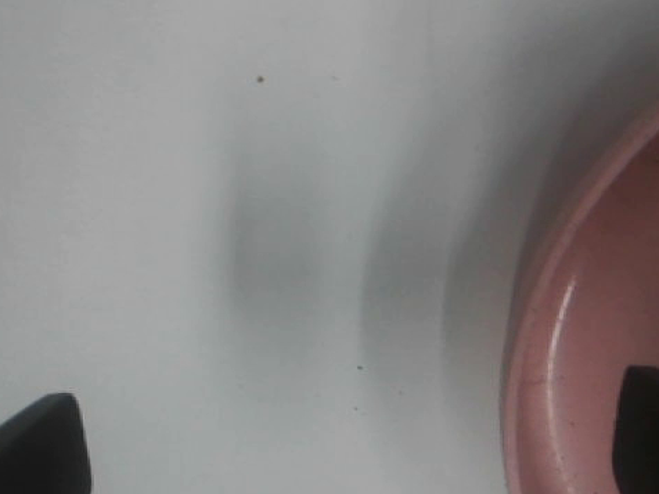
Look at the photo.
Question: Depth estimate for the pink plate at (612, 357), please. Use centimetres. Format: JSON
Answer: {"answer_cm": 18.0}

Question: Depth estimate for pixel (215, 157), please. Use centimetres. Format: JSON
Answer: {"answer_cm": 17.4}

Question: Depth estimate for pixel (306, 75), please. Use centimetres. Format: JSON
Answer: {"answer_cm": 17.0}

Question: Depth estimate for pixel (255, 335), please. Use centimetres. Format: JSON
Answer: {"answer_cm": 18.5}

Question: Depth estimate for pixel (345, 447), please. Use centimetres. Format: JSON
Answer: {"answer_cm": 19.3}

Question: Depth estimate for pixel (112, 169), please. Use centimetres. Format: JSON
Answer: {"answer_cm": 17.3}

